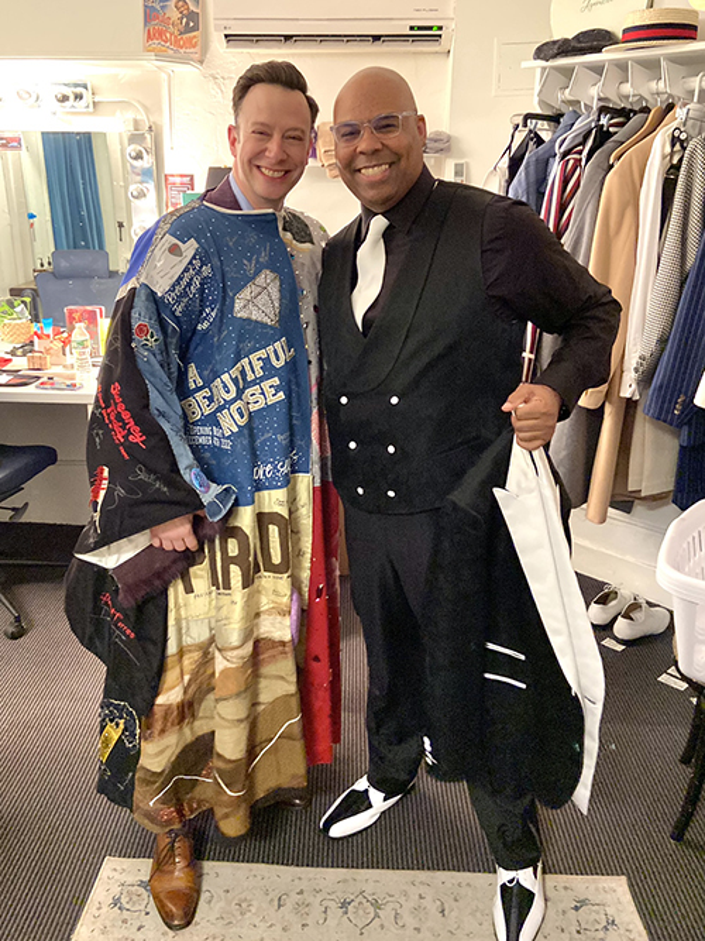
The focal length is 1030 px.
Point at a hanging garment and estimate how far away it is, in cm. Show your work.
Position in the image: (621, 282)
Endpoints: (598, 522), (669, 116)
Span in the image = √((669 − 598)² + (522 − 116)²) = 412 px
Actual span ≈ 112.2 cm
Distance from the camera = focal length × actual span ÷ span in the image = 1030 × 112.2 ÷ 412 = 280.5 cm
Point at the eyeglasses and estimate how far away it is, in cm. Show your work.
Position in the image: (375, 126)
Endpoints: (333, 136), (415, 113)
Span in the image = √((415 − 333)² + (136 − 113)²) = 85 px
Actual span ≈ 15.3 cm
Distance from the camera = focal length × actual span ÷ span in the image = 1030 × 15.3 ÷ 85 = 185.4 cm
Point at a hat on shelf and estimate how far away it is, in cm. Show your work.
Position in the image: (657, 28)
Endpoints: (605, 47), (697, 20)
Span in the image = √((697 − 605)² + (47 − 20)²) = 96 px
Actual span ≈ 25.8 cm
Distance from the camera = focal length × actual span ÷ span in the image = 1030 × 25.8 ÷ 96 = 276.8 cm
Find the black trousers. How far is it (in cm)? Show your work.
Position in the image: (402, 670)
Endpoints: (351, 507), (504, 868)
Span in the image = √((504 − 351)² + (868 − 507)²) = 392 px
Actual span ≈ 80.0 cm
Distance from the camera = focal length × actual span ÷ span in the image = 1030 × 80.0 ÷ 392 = 210.2 cm
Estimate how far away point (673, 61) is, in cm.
284.2
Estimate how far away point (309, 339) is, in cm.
204.0
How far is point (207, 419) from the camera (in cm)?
199.5
